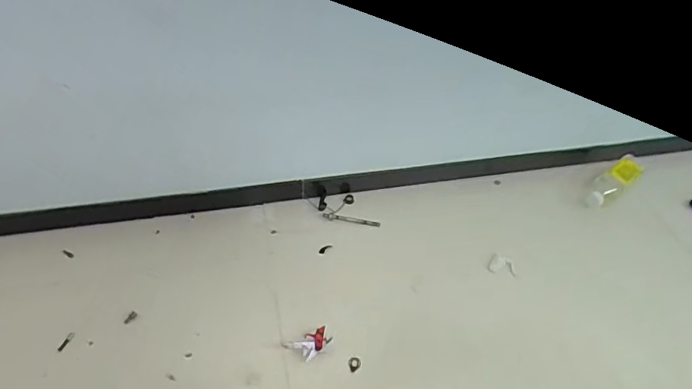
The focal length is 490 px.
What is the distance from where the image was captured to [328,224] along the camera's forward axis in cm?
93.9

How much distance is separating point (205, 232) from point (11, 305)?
0.33 metres

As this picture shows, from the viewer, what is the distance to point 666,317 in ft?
3.02

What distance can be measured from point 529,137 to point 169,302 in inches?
27.15

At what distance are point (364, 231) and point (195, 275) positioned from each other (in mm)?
317

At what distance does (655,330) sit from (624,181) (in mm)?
303

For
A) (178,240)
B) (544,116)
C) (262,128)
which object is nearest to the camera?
(262,128)

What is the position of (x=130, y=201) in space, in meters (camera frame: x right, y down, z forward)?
(-0.369, 0.012, 0.836)

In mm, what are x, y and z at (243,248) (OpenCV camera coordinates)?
(-190, 99, 900)

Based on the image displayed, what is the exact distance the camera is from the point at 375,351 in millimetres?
763

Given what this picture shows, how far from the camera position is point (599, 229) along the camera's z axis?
0.98 m

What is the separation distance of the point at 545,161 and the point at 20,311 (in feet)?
3.17

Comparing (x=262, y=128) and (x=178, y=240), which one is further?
(x=178, y=240)

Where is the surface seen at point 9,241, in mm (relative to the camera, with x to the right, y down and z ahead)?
(-607, 84, 879)

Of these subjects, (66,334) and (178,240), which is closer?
(66,334)

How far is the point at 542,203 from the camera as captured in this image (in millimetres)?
991

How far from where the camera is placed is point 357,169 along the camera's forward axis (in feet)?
3.04

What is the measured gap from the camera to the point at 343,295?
81.2 centimetres

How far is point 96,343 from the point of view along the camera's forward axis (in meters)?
0.76

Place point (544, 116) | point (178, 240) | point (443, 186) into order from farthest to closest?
point (443, 186) → point (178, 240) → point (544, 116)

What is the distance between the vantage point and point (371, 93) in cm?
55.8

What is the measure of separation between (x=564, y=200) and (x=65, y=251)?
0.96m
